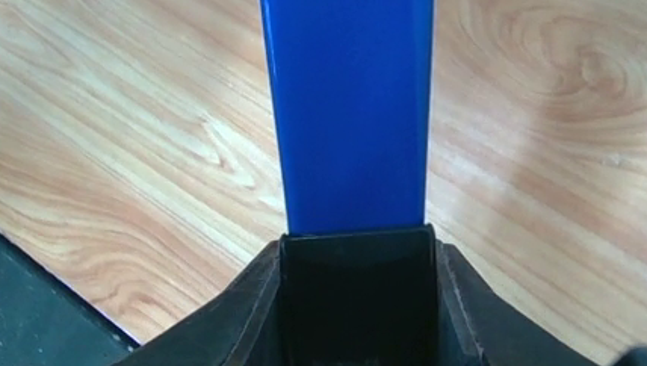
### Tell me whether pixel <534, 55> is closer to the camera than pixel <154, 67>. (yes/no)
yes

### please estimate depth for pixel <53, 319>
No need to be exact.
around 0.27 metres

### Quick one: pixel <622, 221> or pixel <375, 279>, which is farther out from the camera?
pixel <622, 221>

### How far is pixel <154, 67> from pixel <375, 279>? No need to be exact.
around 0.16 metres

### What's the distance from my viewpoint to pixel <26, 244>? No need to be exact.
around 0.28 metres

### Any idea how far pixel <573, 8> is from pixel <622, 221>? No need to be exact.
around 0.06 metres

